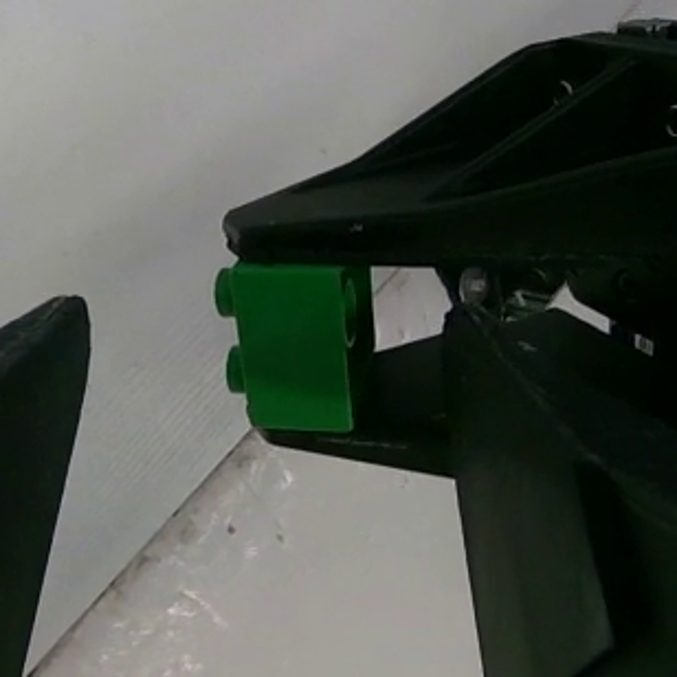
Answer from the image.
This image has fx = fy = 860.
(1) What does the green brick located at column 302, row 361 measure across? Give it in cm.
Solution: 2.4 cm
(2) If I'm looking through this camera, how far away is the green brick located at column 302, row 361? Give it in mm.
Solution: 148 mm
